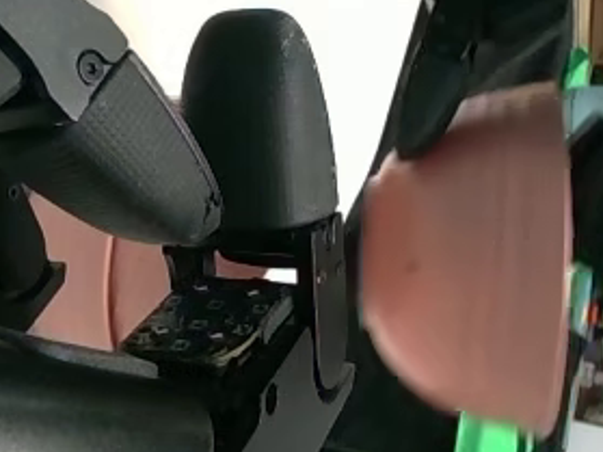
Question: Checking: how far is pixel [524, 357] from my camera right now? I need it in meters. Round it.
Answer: 0.29 metres

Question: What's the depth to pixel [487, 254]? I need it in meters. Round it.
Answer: 0.28 metres

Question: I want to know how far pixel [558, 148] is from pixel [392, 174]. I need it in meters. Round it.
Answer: 0.06 metres

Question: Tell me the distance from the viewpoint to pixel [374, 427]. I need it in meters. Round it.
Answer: 0.94 metres

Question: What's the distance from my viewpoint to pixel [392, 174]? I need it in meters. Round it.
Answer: 0.30 metres

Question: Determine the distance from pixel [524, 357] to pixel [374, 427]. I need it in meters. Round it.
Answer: 0.68 metres

